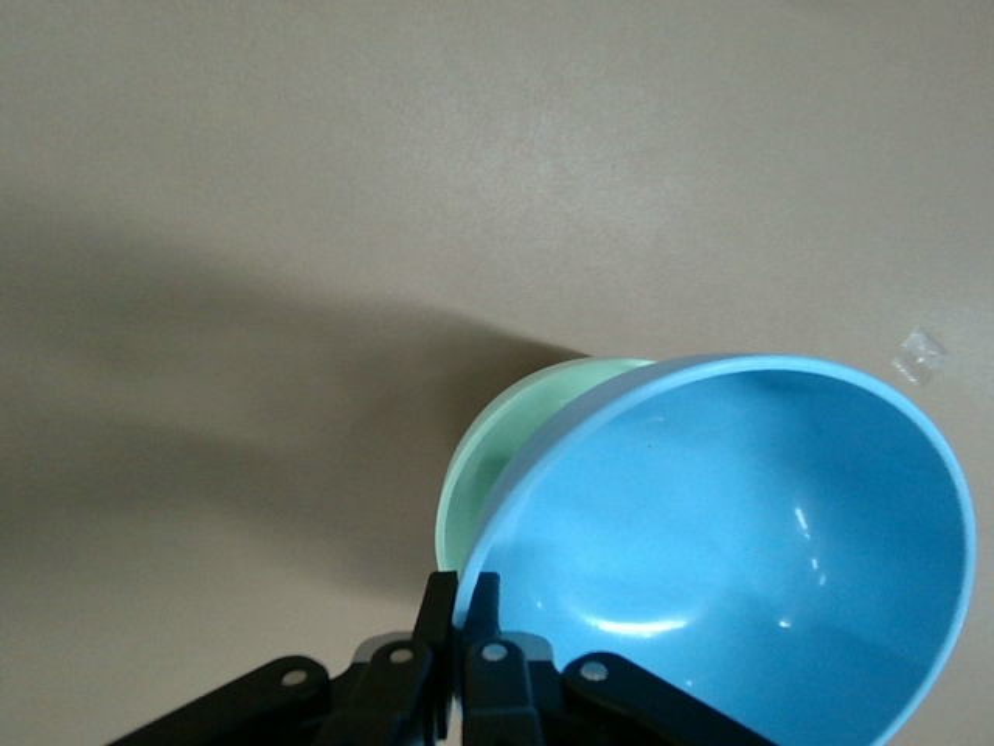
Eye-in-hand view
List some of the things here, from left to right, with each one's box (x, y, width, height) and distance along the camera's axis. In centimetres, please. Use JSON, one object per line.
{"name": "light green bowl", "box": [435, 357, 217, 213], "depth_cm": 20.5}
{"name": "clear plastic piece", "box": [893, 328, 54, 57], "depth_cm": 31.4}

